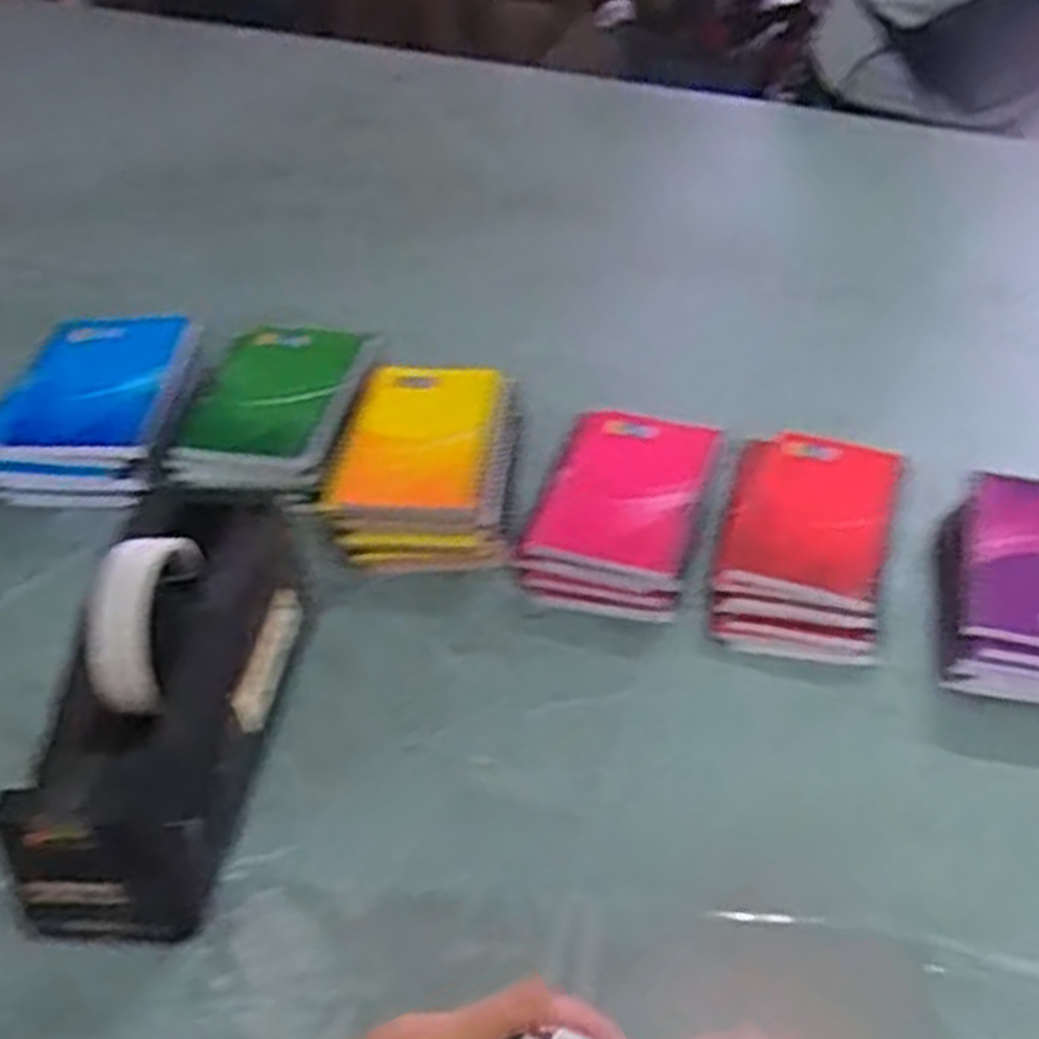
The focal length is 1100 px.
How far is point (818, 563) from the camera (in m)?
0.64
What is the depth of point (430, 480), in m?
0.66
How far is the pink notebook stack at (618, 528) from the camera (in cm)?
66.8
